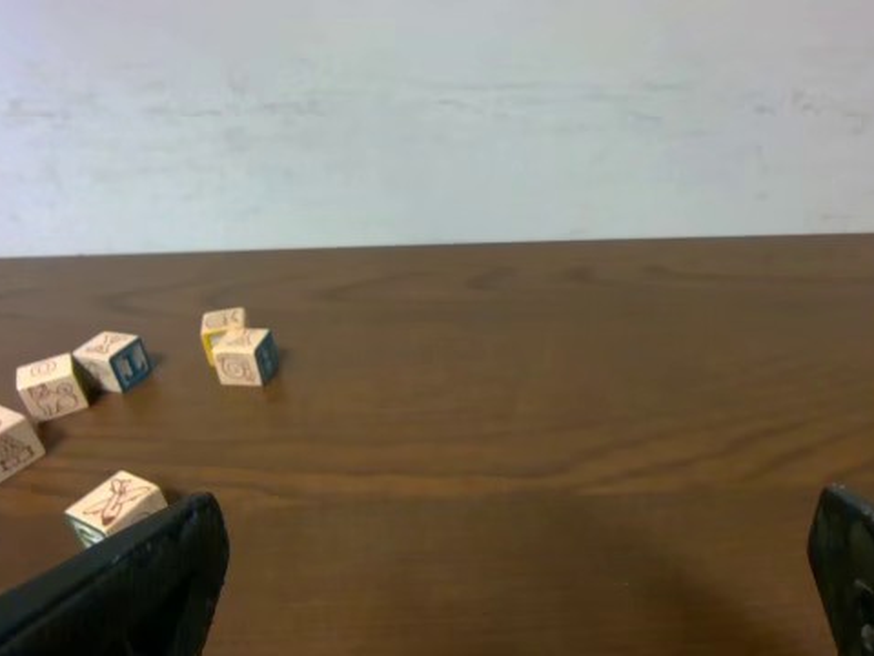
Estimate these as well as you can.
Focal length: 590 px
### Which way should the wrist shift in the image, right or left, to go from hovering above the pale block at (51, 392) to hovering above the wooden cube at (246, 348)? Answer in JSON.
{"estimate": "right"}

### Suppose the pale block at (51, 392) gets packed so it sits right over the wooden cube at (246, 348). In the photo, does the pale block at (51, 392) move left or right? Answer in JSON.
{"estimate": "right"}

